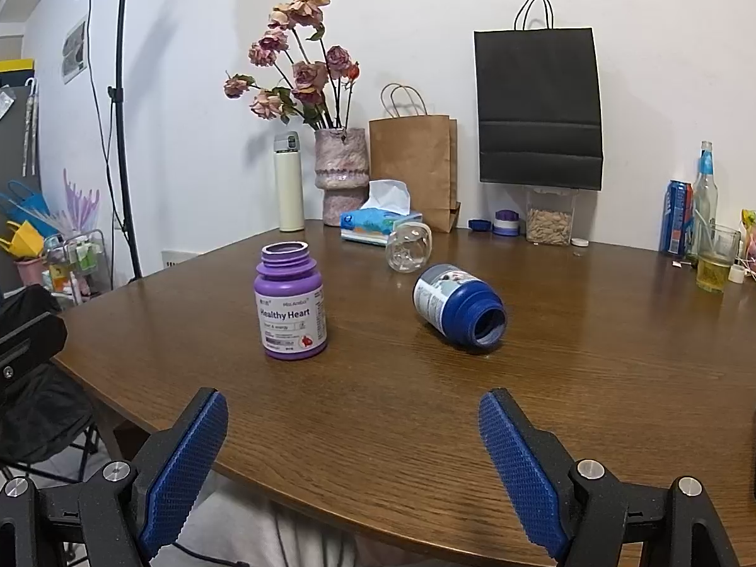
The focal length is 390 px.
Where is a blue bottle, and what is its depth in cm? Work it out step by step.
Pixel: (452, 299)
Endpoints: (443, 334), (477, 279)
Size in the image = sqrt((477 - 443)^2 + (334 - 279)^2) = 65 px
Real size: about 6.0 cm
Distance from the camera = focal length * real size / size in the image = 390 * 6.0 / 65 = 36.0 cm
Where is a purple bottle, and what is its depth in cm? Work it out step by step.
Pixel: (287, 286)
Endpoints: (256, 303), (322, 297)
Size in the image = sqrt((322 - 256)^2 + (303 - 297)^2) = 66 px
Real size: about 6.0 cm
Distance from the camera = focal length * real size / size in the image = 390 * 6.0 / 66 = 35.5 cm
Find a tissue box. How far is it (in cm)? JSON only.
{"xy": [371, 226], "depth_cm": 72.9}
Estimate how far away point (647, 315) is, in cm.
39.4
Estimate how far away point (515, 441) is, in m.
0.088
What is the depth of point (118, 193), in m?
1.527
